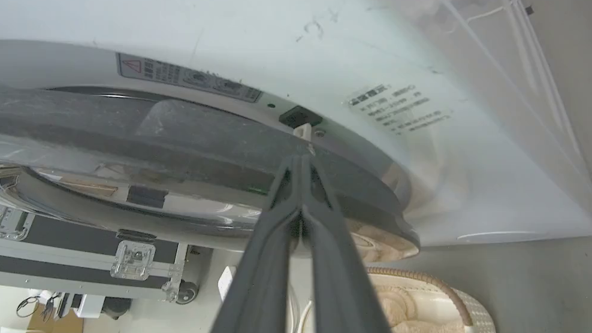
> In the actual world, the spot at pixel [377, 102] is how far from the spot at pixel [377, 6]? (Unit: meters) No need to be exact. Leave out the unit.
0.05
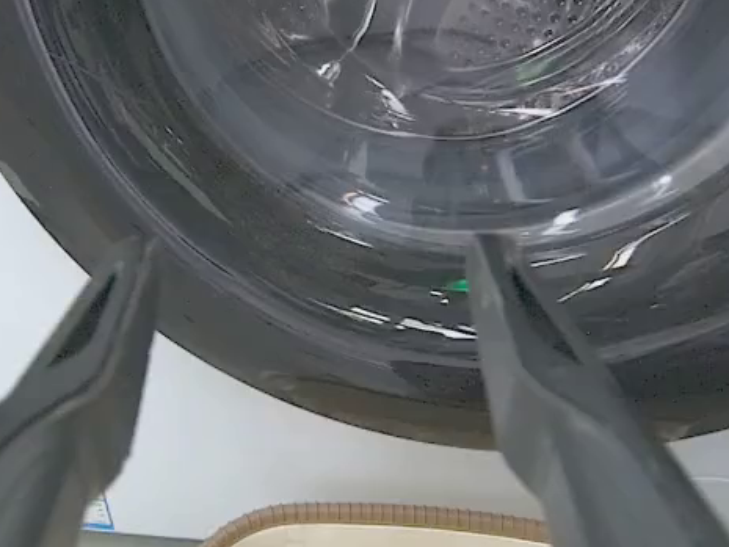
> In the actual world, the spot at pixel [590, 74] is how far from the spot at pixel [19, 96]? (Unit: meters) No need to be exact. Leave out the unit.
0.28
